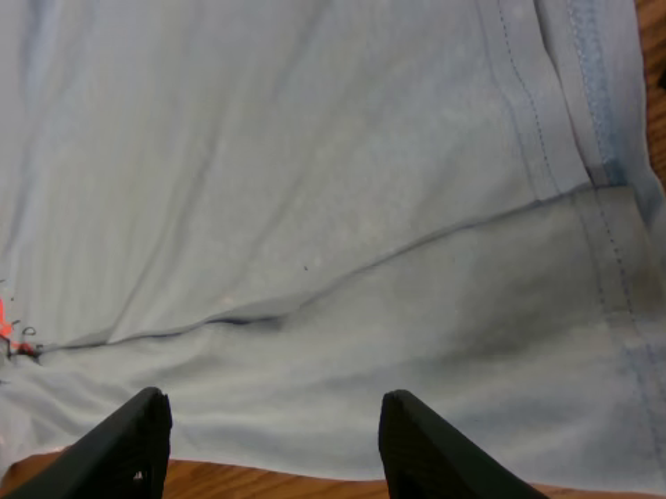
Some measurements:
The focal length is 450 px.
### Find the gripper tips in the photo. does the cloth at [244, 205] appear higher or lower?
higher

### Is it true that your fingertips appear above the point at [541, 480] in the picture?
yes

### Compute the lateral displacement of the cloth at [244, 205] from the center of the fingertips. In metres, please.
0.015m to the left

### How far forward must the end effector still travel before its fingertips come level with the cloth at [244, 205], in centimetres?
14.2cm

